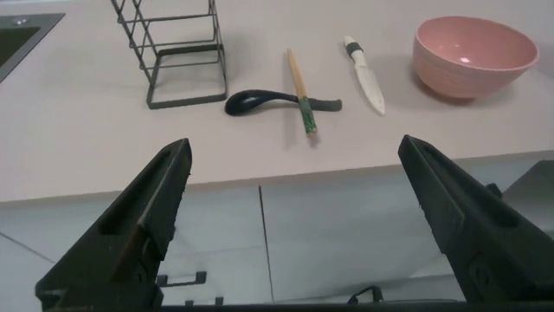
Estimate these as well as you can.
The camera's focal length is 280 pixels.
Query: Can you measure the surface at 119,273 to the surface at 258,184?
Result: 26.5 centimeters
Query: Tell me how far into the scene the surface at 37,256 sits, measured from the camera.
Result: 46.4 centimeters
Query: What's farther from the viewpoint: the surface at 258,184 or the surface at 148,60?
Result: the surface at 148,60
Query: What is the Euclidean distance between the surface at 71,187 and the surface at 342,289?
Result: 82.6 centimeters
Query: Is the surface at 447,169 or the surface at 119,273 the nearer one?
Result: the surface at 119,273
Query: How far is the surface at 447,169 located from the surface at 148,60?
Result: 52.3 centimeters
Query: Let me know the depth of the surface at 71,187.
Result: 32.6 centimeters
